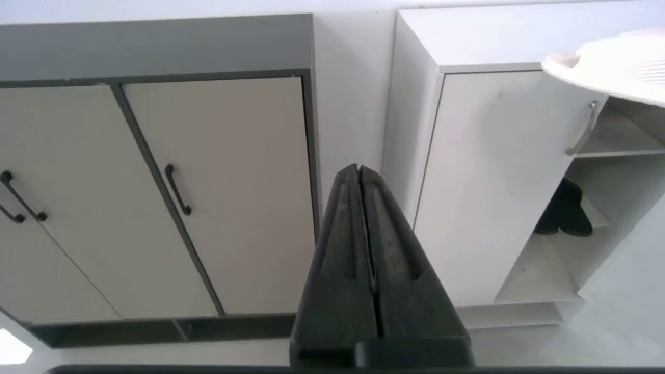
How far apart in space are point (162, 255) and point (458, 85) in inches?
25.69

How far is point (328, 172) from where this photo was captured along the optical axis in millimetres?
942

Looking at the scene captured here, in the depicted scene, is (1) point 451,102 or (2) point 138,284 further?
(2) point 138,284

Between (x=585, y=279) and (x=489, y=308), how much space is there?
259mm

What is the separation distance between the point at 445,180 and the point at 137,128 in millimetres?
515

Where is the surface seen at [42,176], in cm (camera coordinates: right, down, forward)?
(-49.0, -2.4, 57.4)

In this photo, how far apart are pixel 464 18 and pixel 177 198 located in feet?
2.035

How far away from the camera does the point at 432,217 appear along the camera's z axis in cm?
67.3

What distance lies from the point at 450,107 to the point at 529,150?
177 mm

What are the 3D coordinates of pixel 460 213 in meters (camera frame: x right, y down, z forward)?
(0.255, 0.045, 0.670)

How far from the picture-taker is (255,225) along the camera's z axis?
0.672 metres

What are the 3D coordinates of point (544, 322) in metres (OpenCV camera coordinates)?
(0.623, 0.386, 0.985)

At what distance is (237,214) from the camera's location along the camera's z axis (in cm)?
64.9

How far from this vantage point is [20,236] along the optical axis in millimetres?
667

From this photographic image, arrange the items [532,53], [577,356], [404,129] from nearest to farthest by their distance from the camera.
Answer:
[532,53] → [404,129] → [577,356]

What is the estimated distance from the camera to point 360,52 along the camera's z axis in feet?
2.428

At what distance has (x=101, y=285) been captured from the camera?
0.783 metres

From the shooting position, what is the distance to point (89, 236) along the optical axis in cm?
67.4

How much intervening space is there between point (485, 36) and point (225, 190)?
0.510 m

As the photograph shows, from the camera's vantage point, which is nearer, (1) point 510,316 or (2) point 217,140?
(2) point 217,140

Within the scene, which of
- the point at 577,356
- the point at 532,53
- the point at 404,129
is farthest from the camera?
the point at 577,356

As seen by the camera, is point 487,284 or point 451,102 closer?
point 451,102

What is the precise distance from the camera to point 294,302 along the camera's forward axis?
859 mm
